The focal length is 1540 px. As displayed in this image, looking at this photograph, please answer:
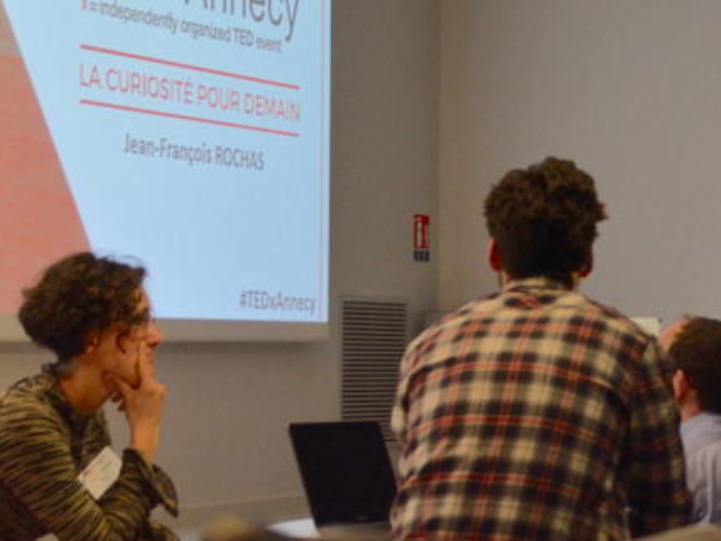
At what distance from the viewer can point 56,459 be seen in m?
2.43

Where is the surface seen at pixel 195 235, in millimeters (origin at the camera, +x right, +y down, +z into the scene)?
(-640, -135, 6096)

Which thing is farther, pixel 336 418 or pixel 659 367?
pixel 336 418

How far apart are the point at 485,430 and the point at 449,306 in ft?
17.7

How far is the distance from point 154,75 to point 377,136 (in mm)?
1485

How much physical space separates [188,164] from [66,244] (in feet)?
2.28

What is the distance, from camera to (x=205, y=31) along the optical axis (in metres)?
6.13

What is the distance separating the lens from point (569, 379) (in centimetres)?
199

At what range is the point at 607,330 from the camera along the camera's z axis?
2027mm

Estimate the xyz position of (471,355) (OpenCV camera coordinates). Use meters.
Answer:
(0.15, 0.11, 2.04)

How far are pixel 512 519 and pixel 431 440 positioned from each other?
159mm

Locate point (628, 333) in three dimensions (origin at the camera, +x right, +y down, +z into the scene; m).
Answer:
(0.36, 0.08, 2.04)

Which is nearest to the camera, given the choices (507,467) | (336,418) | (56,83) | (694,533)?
(694,533)

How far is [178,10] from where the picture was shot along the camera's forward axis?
19.8 feet

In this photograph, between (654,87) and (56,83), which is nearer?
(56,83)

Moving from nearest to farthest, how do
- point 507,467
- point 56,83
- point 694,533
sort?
1. point 694,533
2. point 507,467
3. point 56,83

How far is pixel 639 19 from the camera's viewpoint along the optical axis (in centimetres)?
715

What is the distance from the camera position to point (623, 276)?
7124 mm

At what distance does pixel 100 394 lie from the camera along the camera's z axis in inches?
103

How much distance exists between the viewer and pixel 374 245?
707 centimetres

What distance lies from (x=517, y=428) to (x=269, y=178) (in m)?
4.48

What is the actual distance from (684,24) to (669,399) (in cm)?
528
